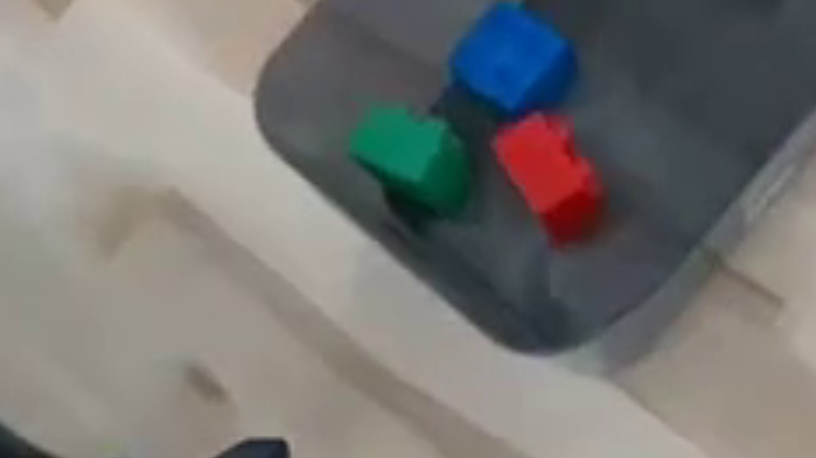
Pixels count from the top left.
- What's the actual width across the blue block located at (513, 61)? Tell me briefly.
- Roughly 3.9cm.
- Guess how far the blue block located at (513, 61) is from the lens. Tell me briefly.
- Somewhere near 39.8cm.
